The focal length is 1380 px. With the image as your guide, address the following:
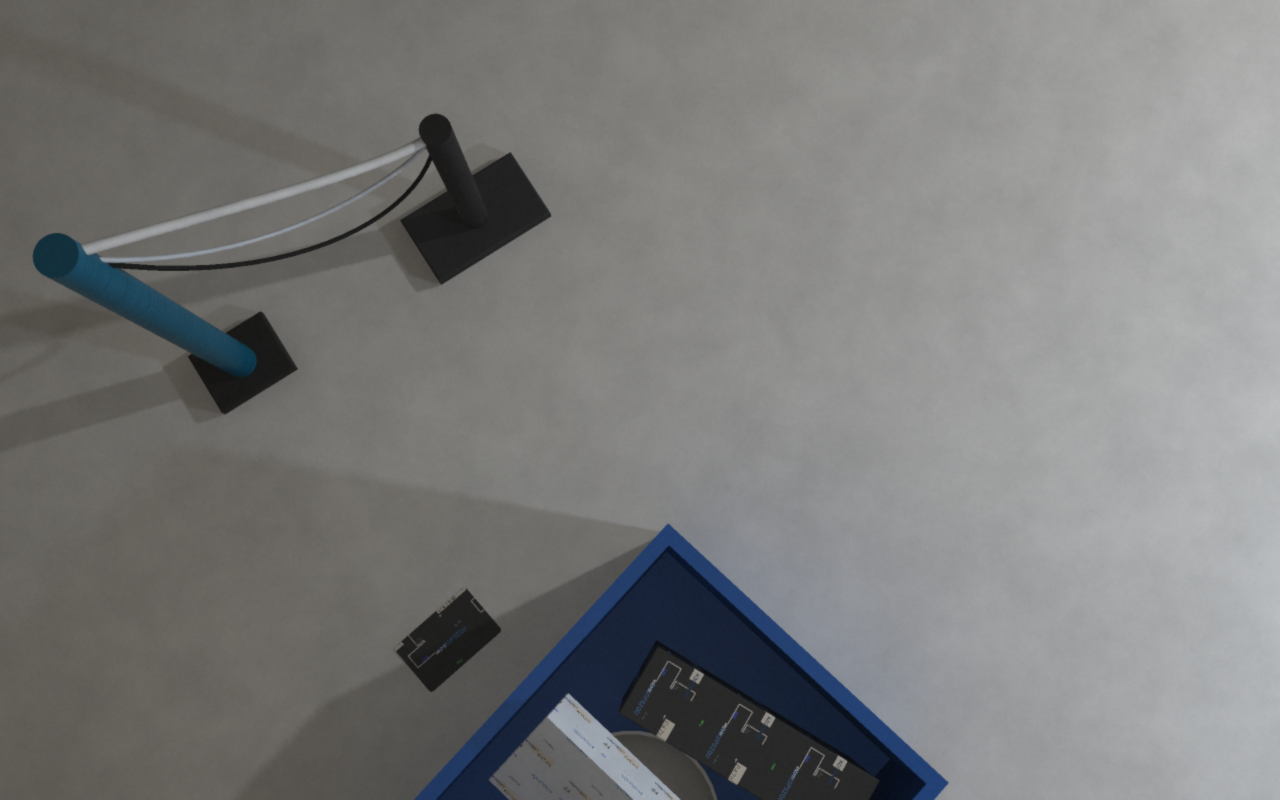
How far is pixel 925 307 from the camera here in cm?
131.5

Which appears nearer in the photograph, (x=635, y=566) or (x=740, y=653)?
(x=635, y=566)

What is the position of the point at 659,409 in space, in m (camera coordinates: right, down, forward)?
(0.018, 0.009, 1.303)

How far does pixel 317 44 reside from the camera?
135.6 centimetres

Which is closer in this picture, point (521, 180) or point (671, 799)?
point (671, 799)

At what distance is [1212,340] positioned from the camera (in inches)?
51.53

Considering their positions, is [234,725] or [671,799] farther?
[234,725]

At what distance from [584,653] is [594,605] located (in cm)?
17.4

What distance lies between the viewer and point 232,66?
1.35m

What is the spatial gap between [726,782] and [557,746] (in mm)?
241

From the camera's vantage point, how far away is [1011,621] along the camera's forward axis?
1.27 m

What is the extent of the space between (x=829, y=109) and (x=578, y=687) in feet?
1.97

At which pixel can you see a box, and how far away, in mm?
(738, 734), 1096 mm

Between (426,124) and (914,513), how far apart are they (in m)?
0.57

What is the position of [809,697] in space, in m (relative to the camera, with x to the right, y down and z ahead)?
(0.154, 0.271, 1.262)

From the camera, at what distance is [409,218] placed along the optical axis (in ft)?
4.32

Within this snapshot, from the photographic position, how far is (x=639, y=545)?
1286 mm

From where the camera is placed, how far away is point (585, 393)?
1.31 metres
